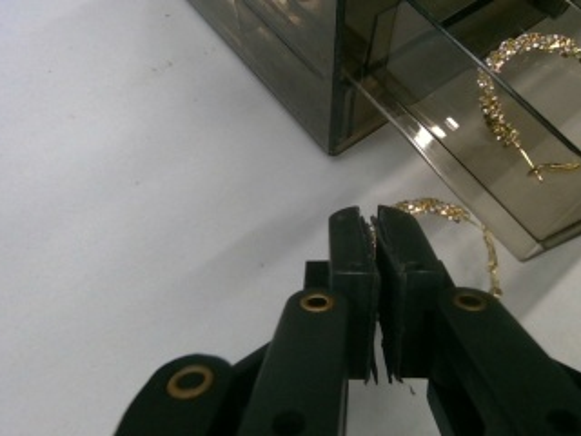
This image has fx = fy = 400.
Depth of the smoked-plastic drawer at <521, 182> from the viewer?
Approximately 3.1 inches.

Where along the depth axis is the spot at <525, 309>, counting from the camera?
I'd say 4.5 inches.

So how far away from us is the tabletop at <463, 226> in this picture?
Somewhere near 5.0 inches.

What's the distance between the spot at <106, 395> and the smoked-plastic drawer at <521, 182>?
It's about 4.7 inches.

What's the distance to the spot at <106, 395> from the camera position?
I'd say 4.5 inches.

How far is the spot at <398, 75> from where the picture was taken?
About 3.9 inches from the camera.

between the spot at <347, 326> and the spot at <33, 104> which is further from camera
The spot at <33, 104> is farther.

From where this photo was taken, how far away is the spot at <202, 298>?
4.8 inches.

